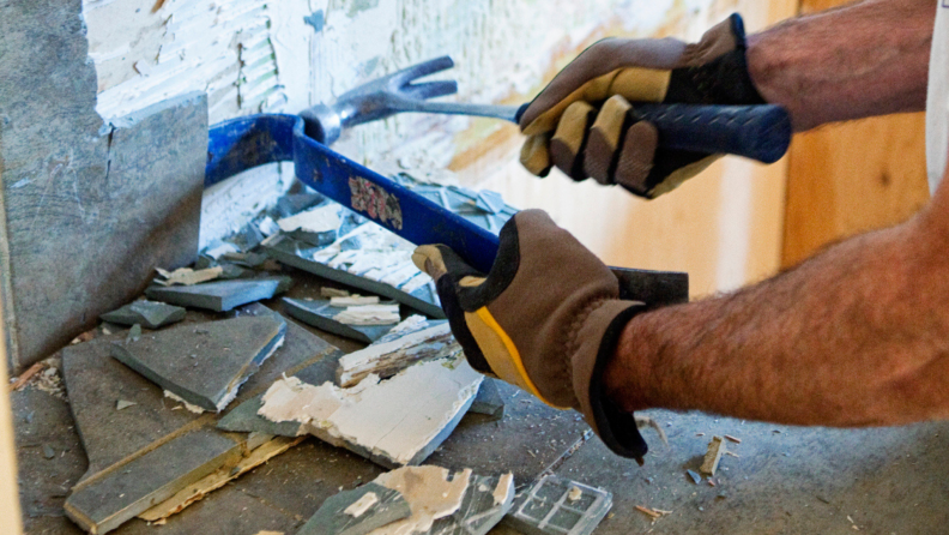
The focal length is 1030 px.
Prompt: Tell me the distance from the viewpoint to the plaster chunk at <380, 410>. Measure in millimeters. Number only.
Response: 707

Prompt: How wide do my fingers need to spread to hold the glove with yellow accent at <542, 320>, in millimeters? Number only.
Response: 101

Prompt: Which is closer to the camera if you compare the white paint chip at <188, 276> and the glove with yellow accent at <542, 320>?
Response: glove with yellow accent

Prompt: What's the z-distance of the glove cuff at <592, 378> from the camera, in millimeters? Number only.
Response: 586

